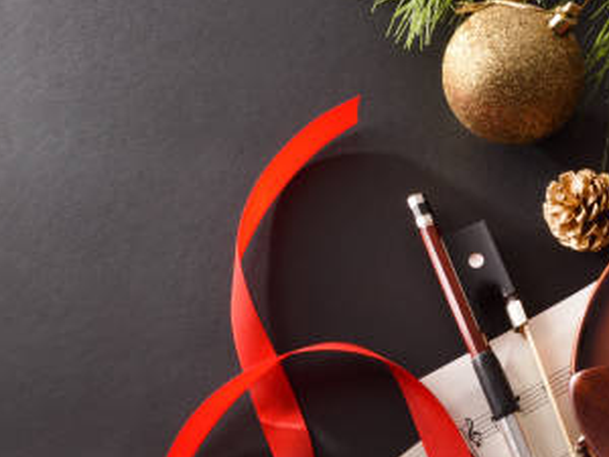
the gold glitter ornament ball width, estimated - 60 mm.
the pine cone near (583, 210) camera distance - 438 mm.
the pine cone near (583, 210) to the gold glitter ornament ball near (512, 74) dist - 68 mm.
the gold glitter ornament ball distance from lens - 420 mm.
